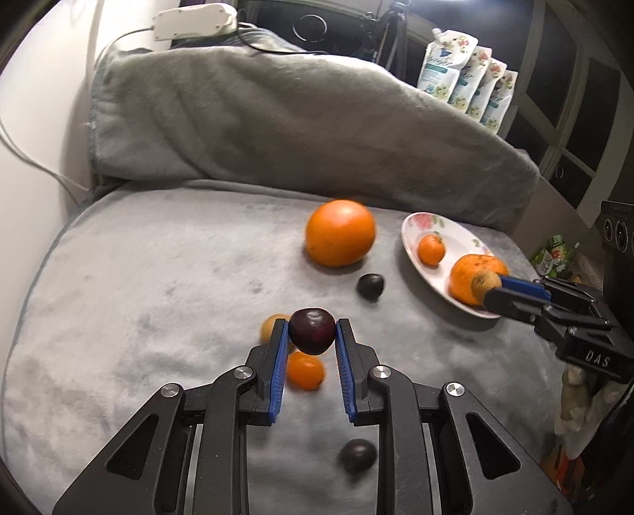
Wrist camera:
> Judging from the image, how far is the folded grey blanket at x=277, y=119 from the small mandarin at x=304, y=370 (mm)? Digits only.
263
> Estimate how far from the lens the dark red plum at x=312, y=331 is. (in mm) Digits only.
110
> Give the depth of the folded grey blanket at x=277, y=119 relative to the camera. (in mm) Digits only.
249
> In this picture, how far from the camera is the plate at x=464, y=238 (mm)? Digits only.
321
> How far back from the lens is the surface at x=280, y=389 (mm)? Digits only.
82
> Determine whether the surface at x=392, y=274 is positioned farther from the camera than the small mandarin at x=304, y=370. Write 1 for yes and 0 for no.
1
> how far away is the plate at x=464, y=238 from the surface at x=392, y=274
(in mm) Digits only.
164
